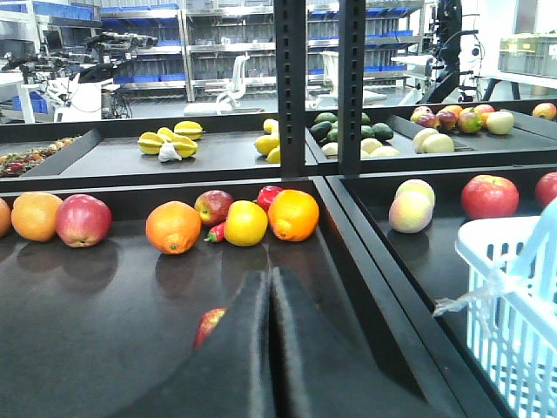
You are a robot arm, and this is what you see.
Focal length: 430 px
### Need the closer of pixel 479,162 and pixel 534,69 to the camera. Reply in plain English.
Pixel 479,162 is nearer the lens.

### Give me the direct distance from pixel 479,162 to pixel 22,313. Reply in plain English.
~95.9 cm

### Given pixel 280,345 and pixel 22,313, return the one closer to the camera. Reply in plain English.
Closer: pixel 280,345

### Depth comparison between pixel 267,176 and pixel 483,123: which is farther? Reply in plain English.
My answer is pixel 483,123.

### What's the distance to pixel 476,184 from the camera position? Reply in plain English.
The depth is 80.7 cm.

